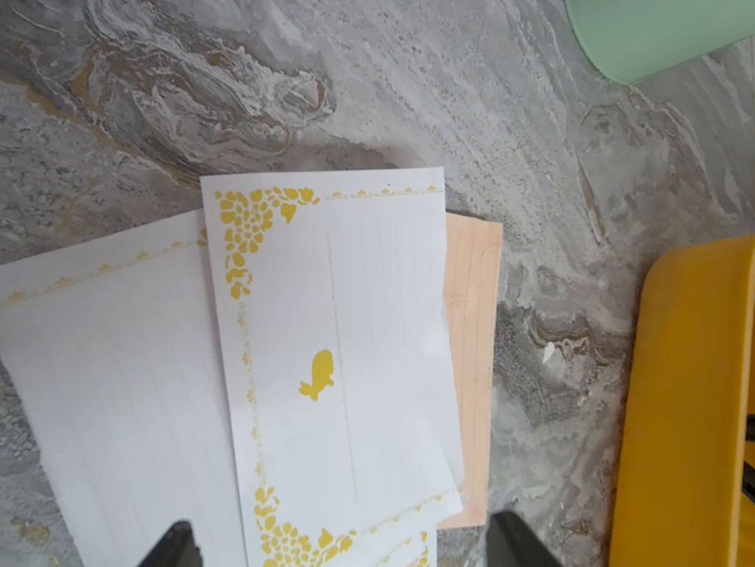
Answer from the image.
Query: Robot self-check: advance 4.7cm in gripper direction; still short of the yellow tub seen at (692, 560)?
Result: yes
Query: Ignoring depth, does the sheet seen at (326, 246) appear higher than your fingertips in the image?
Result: yes
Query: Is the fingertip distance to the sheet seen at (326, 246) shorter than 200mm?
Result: yes
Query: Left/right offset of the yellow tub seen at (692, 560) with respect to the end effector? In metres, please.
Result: right: 0.161m
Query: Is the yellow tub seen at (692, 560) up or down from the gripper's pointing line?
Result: down
